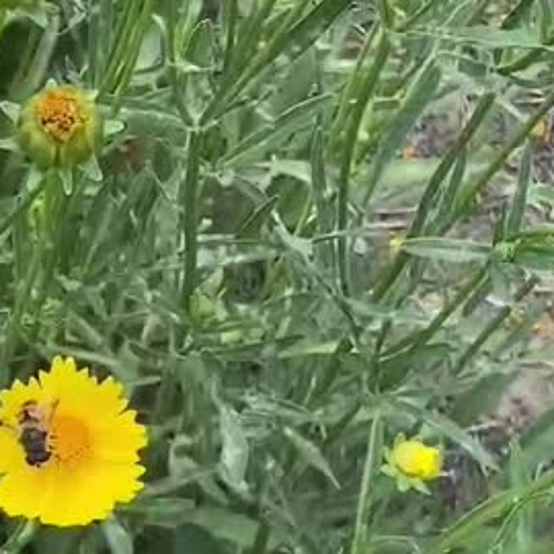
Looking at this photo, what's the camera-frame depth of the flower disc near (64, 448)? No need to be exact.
37 inches.
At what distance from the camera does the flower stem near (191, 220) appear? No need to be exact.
36 inches.
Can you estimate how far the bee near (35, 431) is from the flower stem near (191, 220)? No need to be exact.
3 inches.
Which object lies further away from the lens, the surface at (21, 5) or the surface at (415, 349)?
The surface at (415, 349).
